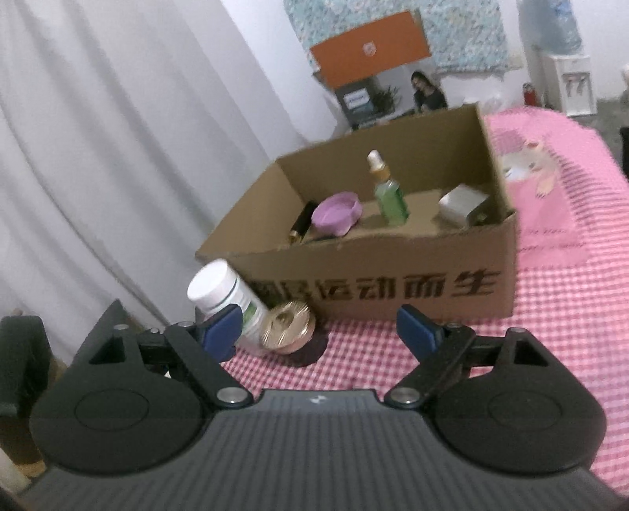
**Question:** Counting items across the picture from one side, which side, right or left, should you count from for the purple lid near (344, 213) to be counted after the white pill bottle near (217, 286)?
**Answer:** left

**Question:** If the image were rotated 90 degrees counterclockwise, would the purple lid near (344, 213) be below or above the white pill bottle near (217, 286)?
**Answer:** above

